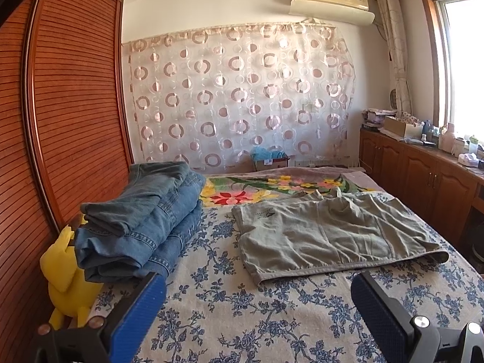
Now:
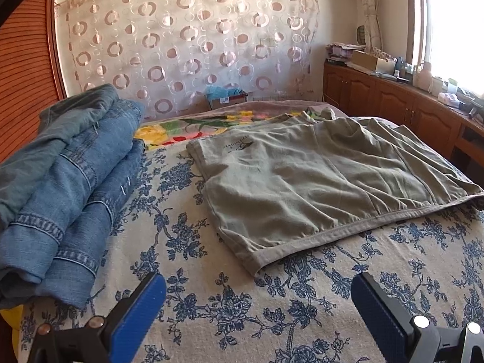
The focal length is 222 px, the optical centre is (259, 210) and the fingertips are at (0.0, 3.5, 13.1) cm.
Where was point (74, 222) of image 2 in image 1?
[162, 244]
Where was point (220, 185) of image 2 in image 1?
[248, 238]
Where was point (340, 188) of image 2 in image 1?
[321, 246]
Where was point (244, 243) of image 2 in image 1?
[256, 269]
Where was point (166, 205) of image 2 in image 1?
[215, 245]
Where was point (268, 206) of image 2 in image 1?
[273, 252]
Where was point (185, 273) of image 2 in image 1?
[222, 281]
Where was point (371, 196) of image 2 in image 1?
[340, 252]
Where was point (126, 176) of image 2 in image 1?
[192, 224]
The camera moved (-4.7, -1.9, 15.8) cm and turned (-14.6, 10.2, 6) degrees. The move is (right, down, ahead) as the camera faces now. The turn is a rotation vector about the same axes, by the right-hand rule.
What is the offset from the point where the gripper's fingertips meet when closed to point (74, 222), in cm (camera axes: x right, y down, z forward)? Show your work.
In image 1: (162, 244)
Lens distortion: too large to triangulate
Estimated depth ~ 15.1 cm
Right of the camera ~ -17.0 cm
Down from the camera ~ 1.1 cm
From the fingertips = (right, down, depth) - fingertips = (-17.0, 1.1, 15.1) - (0.0, 3.5, 13.1) = (-17.0, -2.4, 2.0) cm
Would closing now pinch that exact spot? no
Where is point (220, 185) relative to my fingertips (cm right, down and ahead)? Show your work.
In image 1: (248, 238)
Lens distortion: too large to triangulate
Estimated depth ~ 21.5 cm
Right of the camera = (x - centre x) * depth / focal length = (220 - 259) * 21.5 / 222 = -3.8 cm
Down from the camera = (y - centre y) * depth / focal length = (185 - 210) * 21.5 / 222 = -2.4 cm
From the fingertips = (right, down, depth) - fingertips = (-3.8, -2.4, 21.5) - (0.0, 3.5, 13.1) = (-3.8, -5.9, 8.4) cm
Would closing now pinch that exact spot? no
